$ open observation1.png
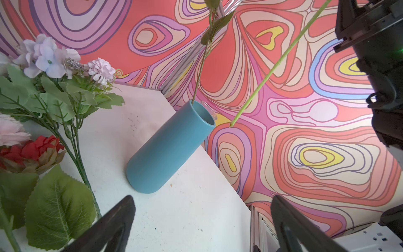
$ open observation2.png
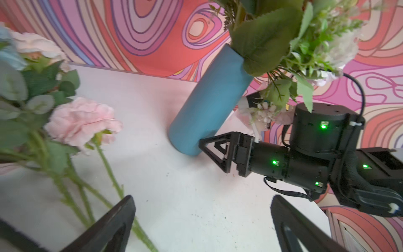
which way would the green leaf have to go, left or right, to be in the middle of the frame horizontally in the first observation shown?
right
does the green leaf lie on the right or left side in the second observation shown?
right
